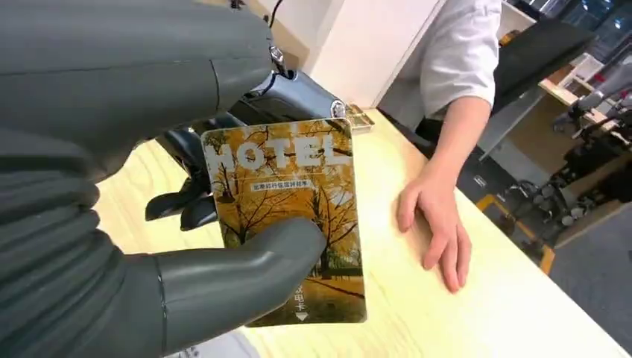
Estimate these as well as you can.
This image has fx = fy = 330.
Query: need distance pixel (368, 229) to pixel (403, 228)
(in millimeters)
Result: 48
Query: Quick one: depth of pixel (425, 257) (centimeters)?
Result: 35.3
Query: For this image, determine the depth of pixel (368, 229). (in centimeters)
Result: 35.3
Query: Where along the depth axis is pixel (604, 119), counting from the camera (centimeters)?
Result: 158.6
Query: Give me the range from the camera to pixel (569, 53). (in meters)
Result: 0.582
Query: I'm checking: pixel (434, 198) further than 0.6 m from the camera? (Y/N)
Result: N.
